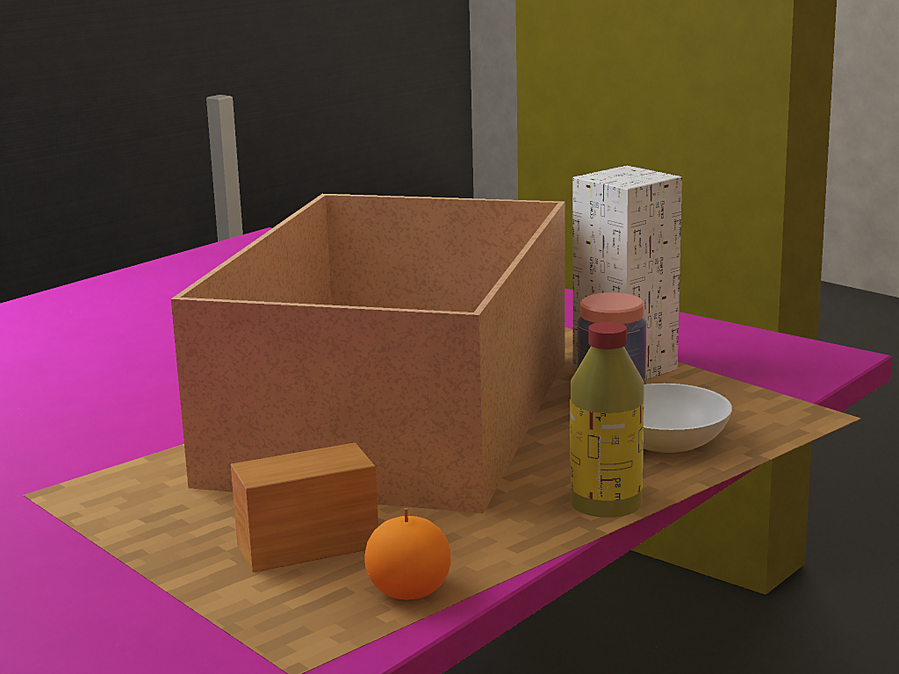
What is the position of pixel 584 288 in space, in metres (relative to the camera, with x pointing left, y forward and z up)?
(-0.135, 1.473, 0.049)

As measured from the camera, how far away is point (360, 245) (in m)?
1.55

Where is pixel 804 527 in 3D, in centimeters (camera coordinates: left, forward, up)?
(-66.6, 274.9, -35.8)

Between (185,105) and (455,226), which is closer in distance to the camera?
(455,226)

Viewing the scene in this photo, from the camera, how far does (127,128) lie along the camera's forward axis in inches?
176.78

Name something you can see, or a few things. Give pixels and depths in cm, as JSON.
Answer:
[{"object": "bowl", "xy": [681, 413], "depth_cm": 135.5}, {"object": "bottle", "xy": [607, 426], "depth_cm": 115.5}]

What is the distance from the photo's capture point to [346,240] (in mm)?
1554

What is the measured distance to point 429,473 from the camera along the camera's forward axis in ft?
3.92

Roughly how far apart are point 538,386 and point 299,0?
12.035ft

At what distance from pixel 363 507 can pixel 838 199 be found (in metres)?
3.57

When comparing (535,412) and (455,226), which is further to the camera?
(455,226)

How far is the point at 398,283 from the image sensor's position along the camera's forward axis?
1555 mm

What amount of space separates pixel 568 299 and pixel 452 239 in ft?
0.87

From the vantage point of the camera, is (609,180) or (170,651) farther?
(609,180)

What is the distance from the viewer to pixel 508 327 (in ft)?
4.11

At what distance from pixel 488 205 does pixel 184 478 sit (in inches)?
17.22

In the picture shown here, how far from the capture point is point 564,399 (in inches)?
56.33

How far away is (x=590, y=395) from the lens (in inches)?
45.34
